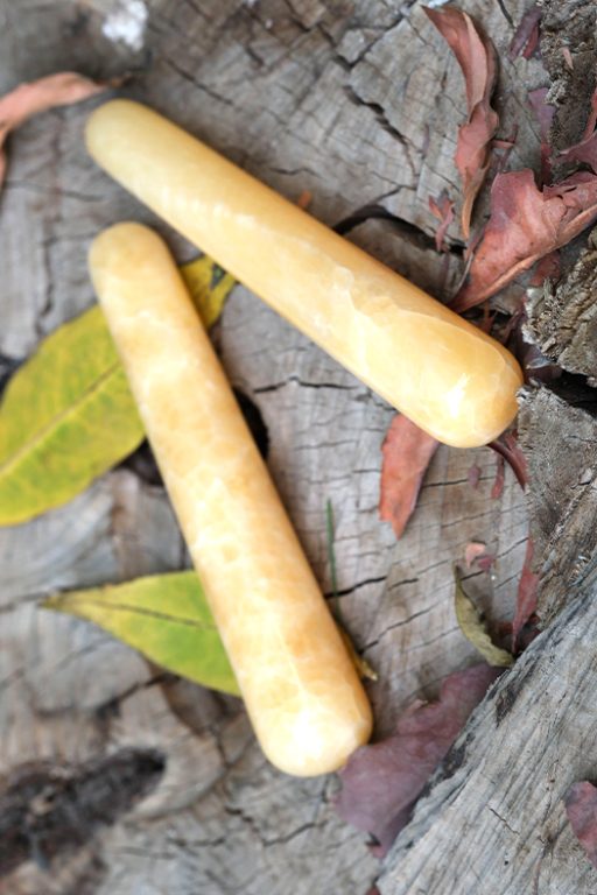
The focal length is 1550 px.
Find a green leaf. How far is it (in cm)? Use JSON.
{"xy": [159, 625], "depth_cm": 47.6}
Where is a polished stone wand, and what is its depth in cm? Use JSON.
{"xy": [230, 513], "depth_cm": 44.1}
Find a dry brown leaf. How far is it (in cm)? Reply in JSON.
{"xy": [476, 100], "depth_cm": 40.5}
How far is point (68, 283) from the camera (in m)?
0.50
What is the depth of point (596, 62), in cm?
38.3
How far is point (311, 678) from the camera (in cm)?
42.5
